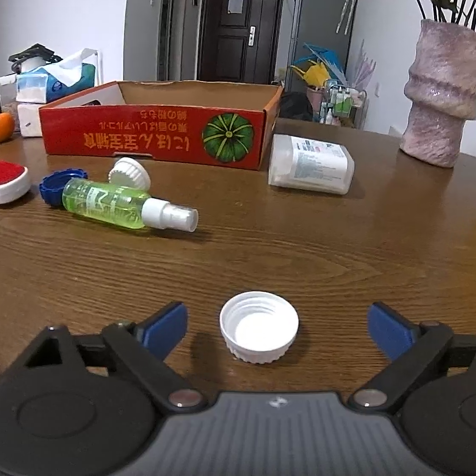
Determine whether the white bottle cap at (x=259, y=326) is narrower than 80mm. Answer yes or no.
Yes.
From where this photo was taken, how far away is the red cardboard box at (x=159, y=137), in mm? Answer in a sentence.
It's about 337mm away.
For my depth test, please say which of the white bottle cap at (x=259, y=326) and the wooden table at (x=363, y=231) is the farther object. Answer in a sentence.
The wooden table is farther.
